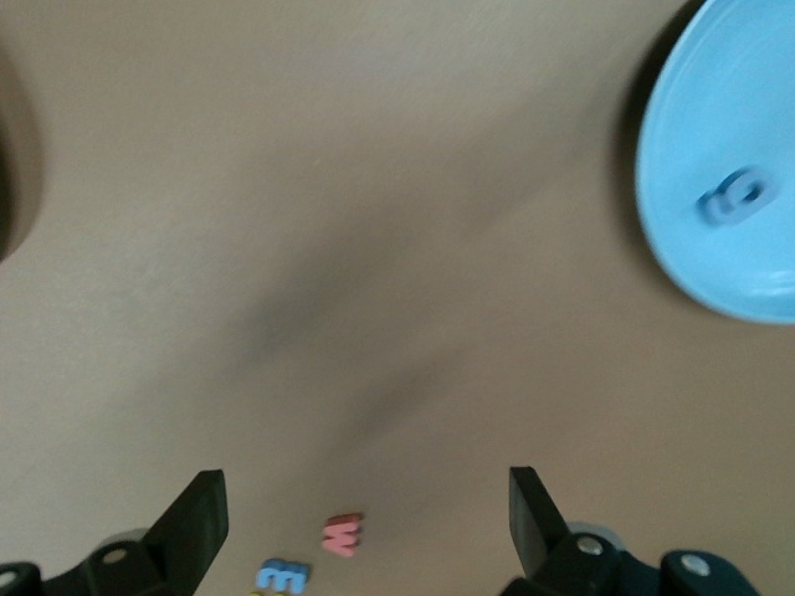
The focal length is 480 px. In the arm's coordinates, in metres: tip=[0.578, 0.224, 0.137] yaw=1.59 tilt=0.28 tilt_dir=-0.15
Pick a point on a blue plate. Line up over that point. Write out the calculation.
Blue plate: at (716, 143)
Going straight down, the gripper lands at: (390, 309)
Offset right in the picture ≈ 0.173 m
Offset up in the picture ≈ 0.098 m
Picture right, in the arm's axes = (cos(yaw), sin(yaw)) = (cos(1.59), sin(1.59)) = (-0.019, 1.000)
Picture up, in the arm's axes = (-sin(yaw), cos(yaw)) = (-1.000, -0.019)
Move = offset right × picture right + offset up × picture up = 0.173 × (-0.019, 1.000) + 0.098 × (-1.000, -0.019) = (-0.101, 0.171) m
Goal = tip + move = (0.578, 0.224) + (-0.101, 0.171) = (0.477, 0.395) m
Distance to move = √((-0.101)² + 0.171²) = 0.199 m
Lined up before the move (within 0.02 m)? 0.199 ≥ 0.02, so no
